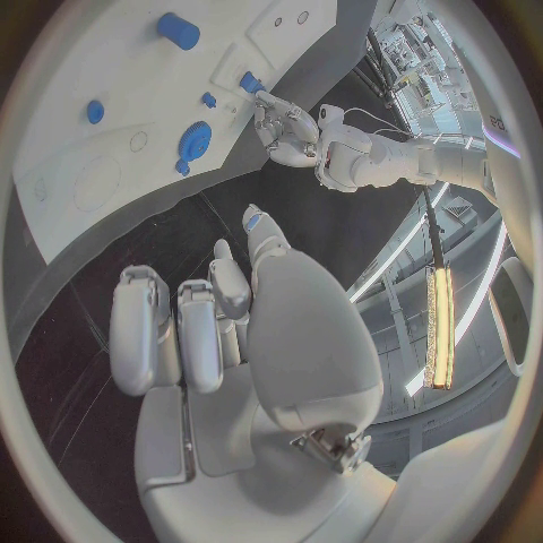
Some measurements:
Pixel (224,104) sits 18.7 centimeters from the camera.
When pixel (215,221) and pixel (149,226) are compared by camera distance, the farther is pixel (215,221).
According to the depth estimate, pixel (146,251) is 57.4 centimeters from the camera.
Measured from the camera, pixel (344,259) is 116.8 centimeters away.
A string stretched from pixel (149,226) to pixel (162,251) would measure 11.4 centimeters.
